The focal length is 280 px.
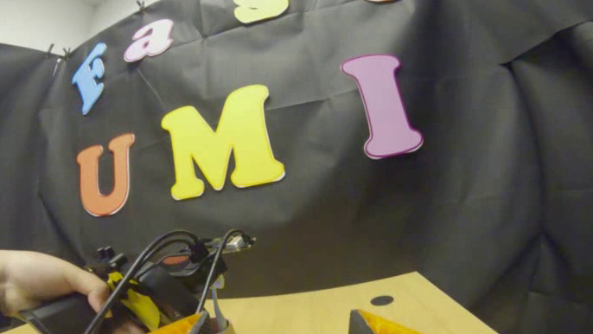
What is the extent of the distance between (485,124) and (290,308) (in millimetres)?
729

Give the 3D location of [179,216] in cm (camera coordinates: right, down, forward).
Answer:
(-34.9, 16.3, 77.0)

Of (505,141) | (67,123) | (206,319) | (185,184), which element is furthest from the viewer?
(67,123)

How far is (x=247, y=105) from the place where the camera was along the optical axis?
2.558ft

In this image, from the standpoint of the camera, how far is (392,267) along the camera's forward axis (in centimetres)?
66.5

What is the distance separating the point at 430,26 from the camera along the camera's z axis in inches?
26.06

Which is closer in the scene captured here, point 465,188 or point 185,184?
point 465,188

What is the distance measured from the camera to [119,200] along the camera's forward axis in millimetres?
820

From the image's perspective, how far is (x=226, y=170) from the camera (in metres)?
0.768

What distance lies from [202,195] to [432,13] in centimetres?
95.0

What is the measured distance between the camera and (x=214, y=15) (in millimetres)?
888

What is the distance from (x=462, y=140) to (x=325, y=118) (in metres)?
0.362

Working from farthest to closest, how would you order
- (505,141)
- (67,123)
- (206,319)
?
(67,123) → (505,141) → (206,319)

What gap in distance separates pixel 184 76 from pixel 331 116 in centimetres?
53.0

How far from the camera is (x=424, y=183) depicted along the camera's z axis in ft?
2.104

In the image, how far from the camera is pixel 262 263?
2.352 feet

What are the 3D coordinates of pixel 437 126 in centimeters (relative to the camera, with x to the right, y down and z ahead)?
(35.6, -12.2, 63.7)

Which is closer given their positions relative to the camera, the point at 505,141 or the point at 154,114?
the point at 505,141

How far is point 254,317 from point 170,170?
546 mm

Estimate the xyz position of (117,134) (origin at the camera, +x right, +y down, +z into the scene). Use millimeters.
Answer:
(-656, -153, 880)

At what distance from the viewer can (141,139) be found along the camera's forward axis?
85.0cm

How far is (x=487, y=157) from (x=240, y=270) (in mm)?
757

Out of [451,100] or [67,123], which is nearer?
[451,100]
